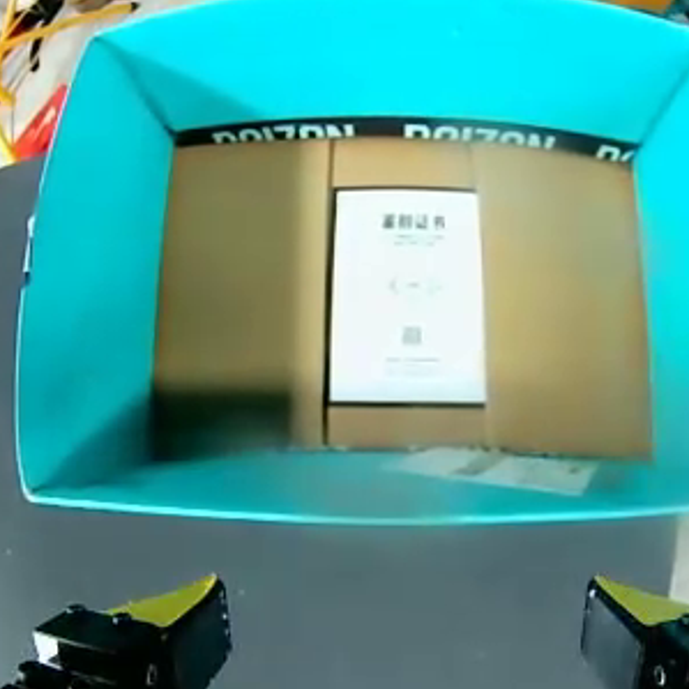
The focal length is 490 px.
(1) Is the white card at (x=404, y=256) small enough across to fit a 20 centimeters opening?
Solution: Yes
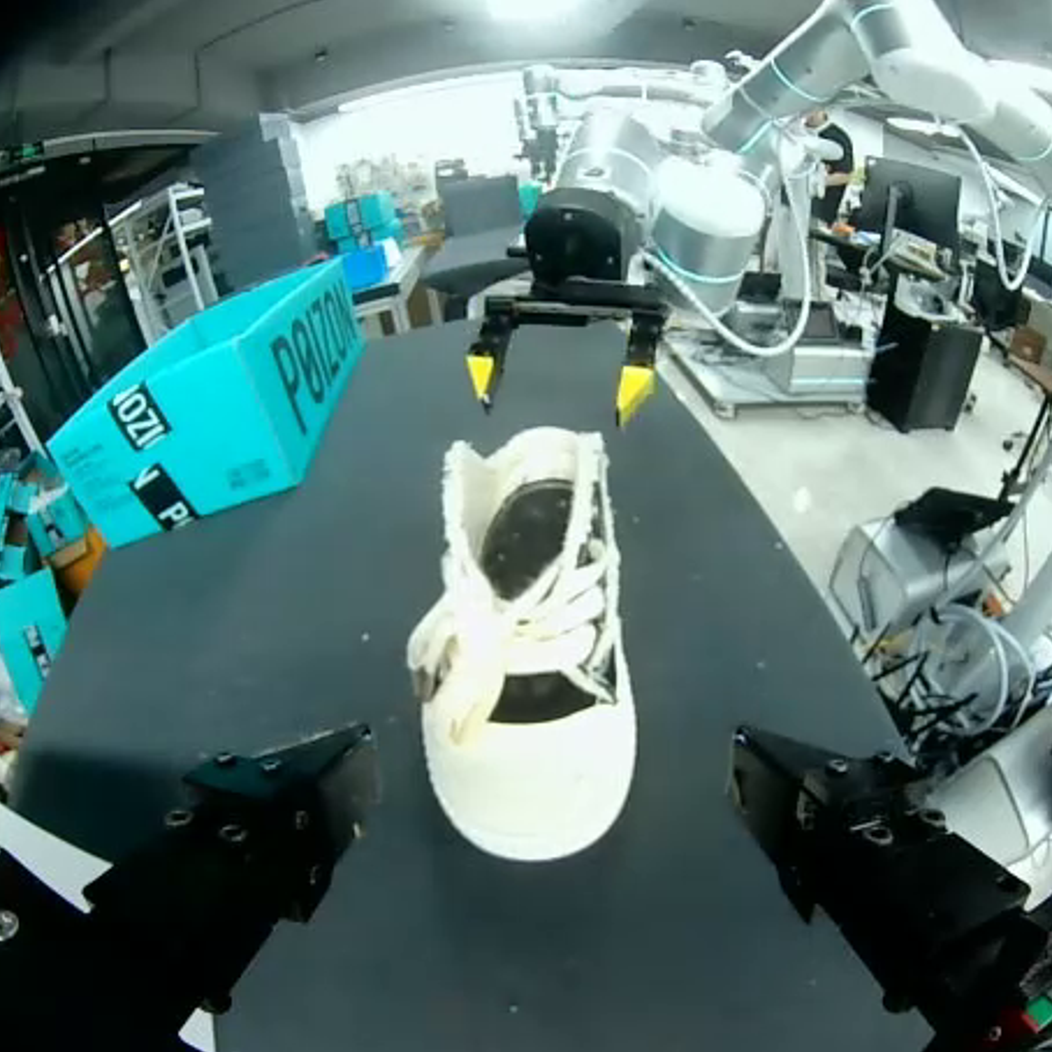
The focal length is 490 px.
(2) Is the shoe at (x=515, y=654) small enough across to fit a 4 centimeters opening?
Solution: No
